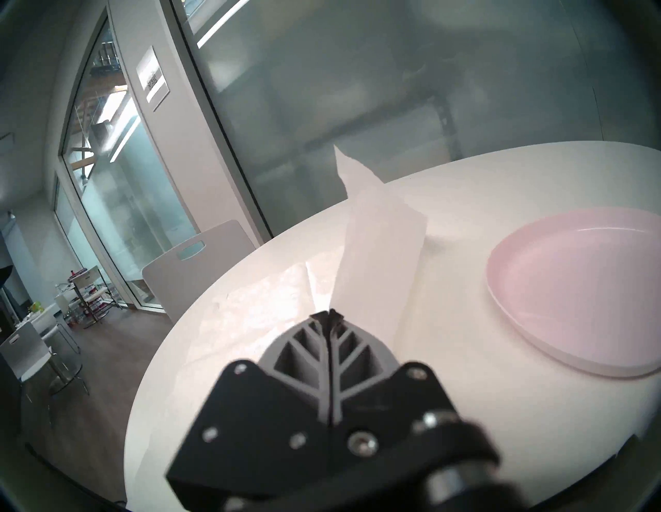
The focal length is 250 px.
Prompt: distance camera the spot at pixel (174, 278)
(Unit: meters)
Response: Depth: 0.864 m.

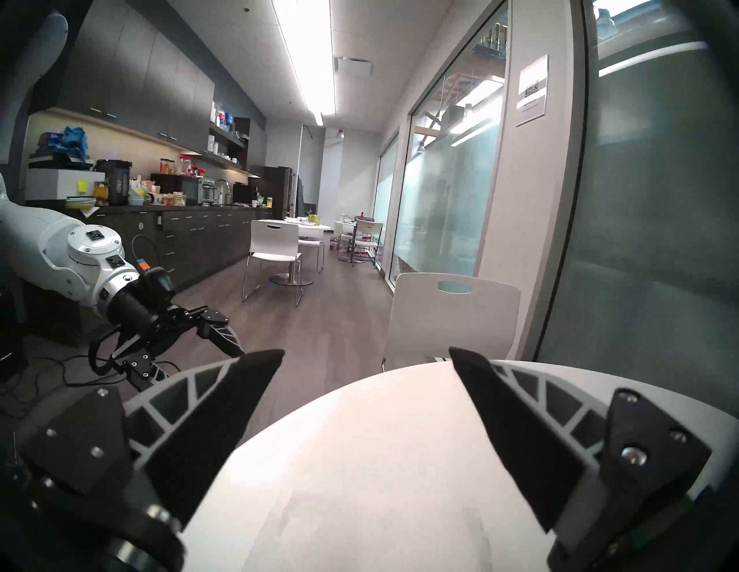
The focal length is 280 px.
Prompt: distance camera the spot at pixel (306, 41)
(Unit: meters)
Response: Depth: 3.017 m.

